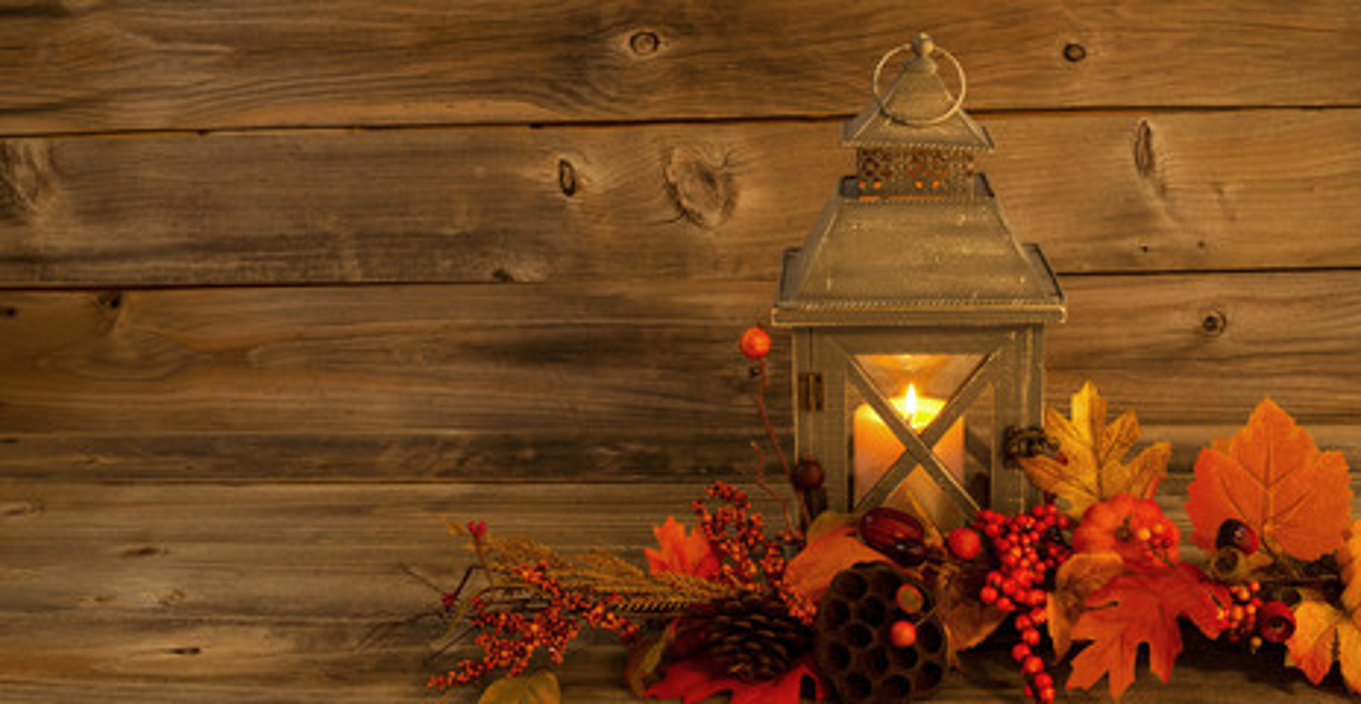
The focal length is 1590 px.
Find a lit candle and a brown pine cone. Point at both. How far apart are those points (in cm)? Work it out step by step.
Lit candle: at (890, 450), depth ≈ 103.4 cm
Brown pine cone: at (755, 638), depth ≈ 98.1 cm
Gap in the image plane ≈ 14.5 cm
Depth gap = 103.4 - 98.1 = 5.3 cm
Total distance = sqrt(gap in the image plane^2 + depth gap^2) = sqrt(14.5^2 + 5.3^2) = 15.4 cm
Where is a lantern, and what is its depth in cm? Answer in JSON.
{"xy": [919, 312], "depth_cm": 97.7}
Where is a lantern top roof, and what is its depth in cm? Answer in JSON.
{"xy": [916, 227], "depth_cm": 99.7}
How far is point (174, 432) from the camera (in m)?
1.443
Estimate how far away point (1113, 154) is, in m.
1.311
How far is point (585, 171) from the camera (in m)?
1.343
